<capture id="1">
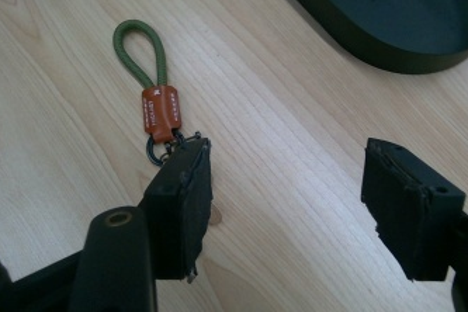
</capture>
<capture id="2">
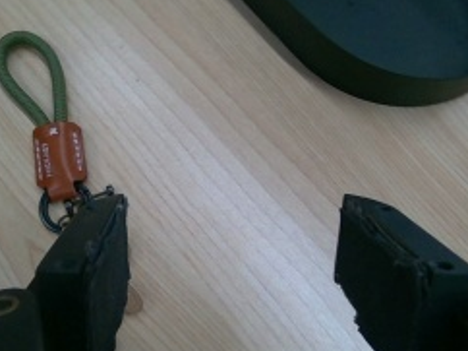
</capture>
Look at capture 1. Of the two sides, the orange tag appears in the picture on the left.
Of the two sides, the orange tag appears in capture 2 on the left.
